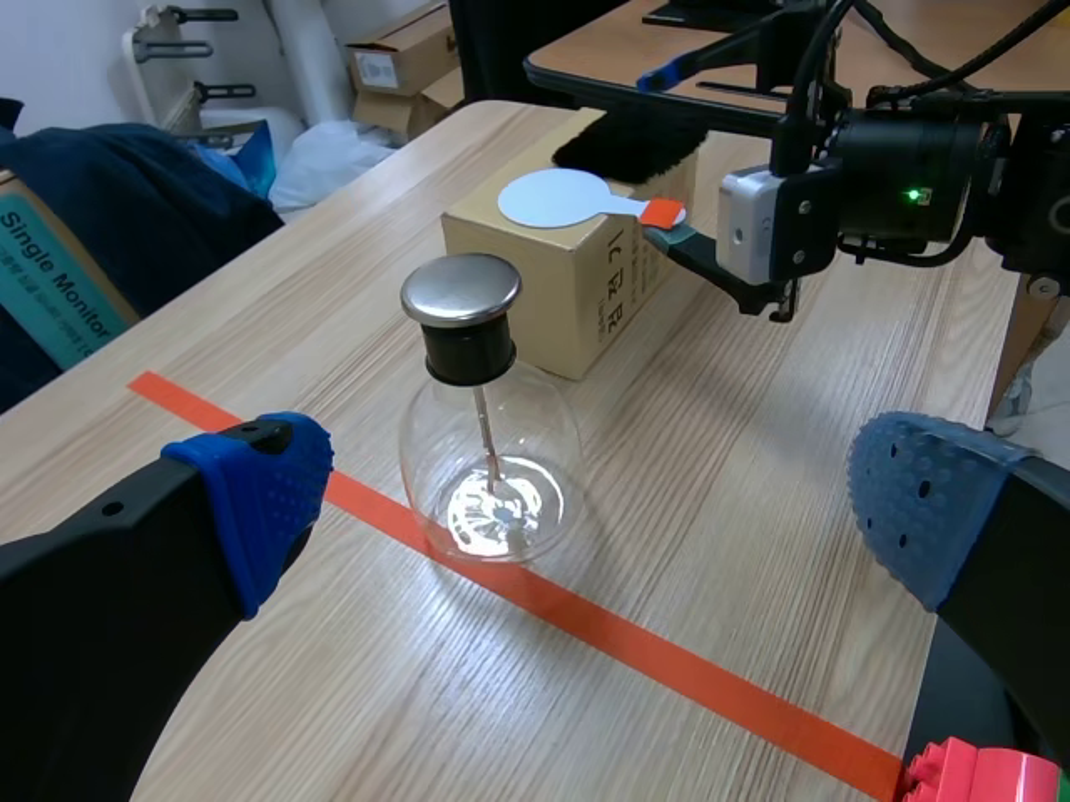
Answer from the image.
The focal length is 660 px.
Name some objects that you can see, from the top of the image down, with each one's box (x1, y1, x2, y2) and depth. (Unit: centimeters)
- brown cardboard box: [346, 0, 460, 97], 197.4 cm
- brown cardboard box: [353, 69, 463, 145], 206.1 cm
- black fuzzy object: [553, 107, 709, 185], 42.0 cm
- brown cardboard box: [441, 110, 696, 379], 38.8 cm
- white plastic bag: [269, 120, 393, 212], 204.3 cm
- dark blue cloth: [0, 124, 283, 411], 56.4 cm
- monitor cardboard box: [0, 170, 139, 369], 52.6 cm
- orange tape strip: [639, 197, 684, 231], 37.8 cm
- orange tape strip: [129, 373, 901, 802], 27.1 cm

